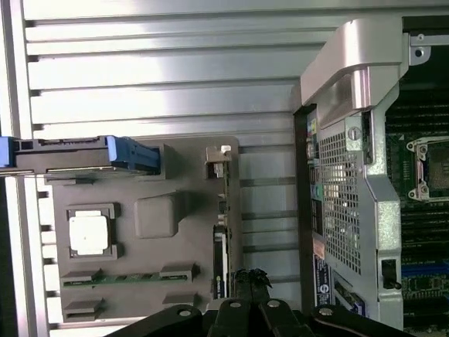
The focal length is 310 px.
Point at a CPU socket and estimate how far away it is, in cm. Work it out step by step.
Pixel: (448, 161)
Edges: (444, 136), (447, 201)
Size in pixels = √((447 − 444)² + (201 − 136)²) = 65 px
Actual size ≈ 7.5 cm
Depth = focal length × actual size ÷ size in pixels = 310 × 7.5 ÷ 65 = 35.8 cm
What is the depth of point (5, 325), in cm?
123.8
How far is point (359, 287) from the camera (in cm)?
22.9
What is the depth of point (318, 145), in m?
0.314
